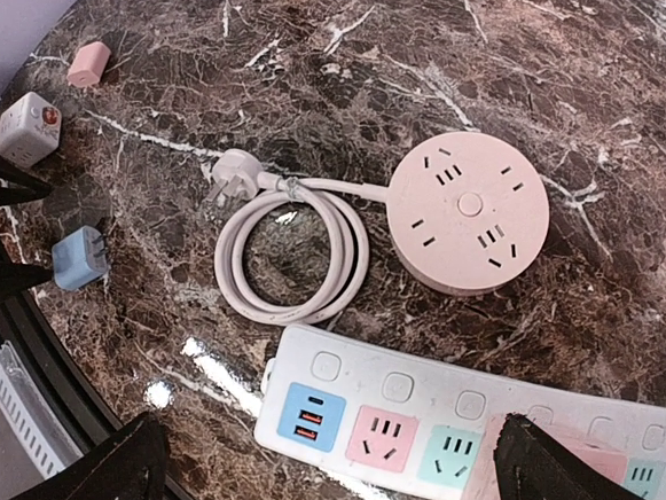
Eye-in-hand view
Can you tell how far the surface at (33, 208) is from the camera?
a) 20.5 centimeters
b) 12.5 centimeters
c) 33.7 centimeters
c

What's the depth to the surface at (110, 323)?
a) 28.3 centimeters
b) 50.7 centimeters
a

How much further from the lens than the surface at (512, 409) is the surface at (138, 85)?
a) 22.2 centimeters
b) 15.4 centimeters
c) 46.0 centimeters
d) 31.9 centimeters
b

